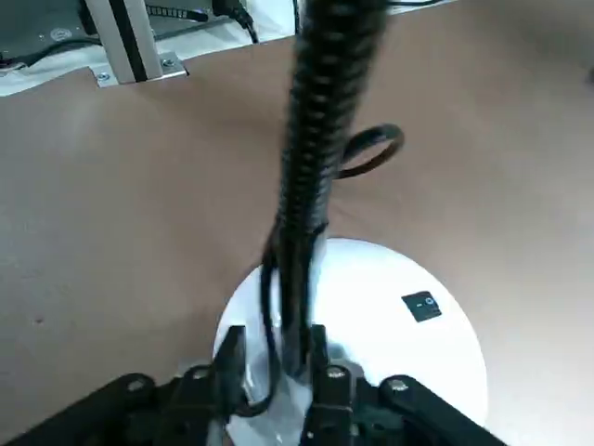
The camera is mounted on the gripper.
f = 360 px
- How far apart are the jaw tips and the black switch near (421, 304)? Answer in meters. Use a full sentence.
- The gap between the jaw tips and the black switch near (421, 304) is about 0.088 meters.
